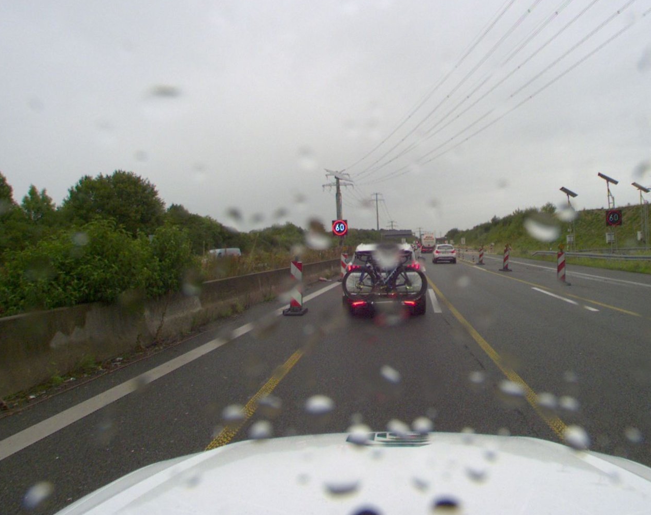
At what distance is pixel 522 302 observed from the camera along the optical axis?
1230 cm

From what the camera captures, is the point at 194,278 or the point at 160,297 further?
the point at 194,278

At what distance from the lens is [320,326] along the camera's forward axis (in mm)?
9538

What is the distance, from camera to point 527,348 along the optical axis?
22.7 feet

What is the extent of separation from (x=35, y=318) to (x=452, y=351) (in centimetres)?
519

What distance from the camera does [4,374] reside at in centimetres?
563

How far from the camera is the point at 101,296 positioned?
720 centimetres

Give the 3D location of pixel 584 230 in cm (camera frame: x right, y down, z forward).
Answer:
(3850, -391, 7051)

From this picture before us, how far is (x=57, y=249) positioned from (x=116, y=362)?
1.94 metres

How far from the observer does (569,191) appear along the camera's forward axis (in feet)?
139

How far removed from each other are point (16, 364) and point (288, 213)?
263 inches

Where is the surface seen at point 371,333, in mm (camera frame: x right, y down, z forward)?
(811, 1282, 8646)

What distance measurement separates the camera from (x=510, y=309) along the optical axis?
11.1 m

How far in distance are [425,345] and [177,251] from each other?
457cm

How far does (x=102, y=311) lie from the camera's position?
735cm

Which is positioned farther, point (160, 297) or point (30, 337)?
point (160, 297)

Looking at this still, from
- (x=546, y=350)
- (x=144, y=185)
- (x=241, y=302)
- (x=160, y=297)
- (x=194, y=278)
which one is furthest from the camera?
(x=144, y=185)

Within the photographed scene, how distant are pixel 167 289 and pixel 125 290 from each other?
3.70ft

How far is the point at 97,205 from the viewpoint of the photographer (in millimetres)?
65185

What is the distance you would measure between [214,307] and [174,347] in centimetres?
293

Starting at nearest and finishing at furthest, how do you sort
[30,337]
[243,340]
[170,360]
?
[30,337] → [170,360] → [243,340]

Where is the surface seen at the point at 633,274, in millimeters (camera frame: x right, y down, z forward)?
(14050, 766, 21483)

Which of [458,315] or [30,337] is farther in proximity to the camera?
[458,315]
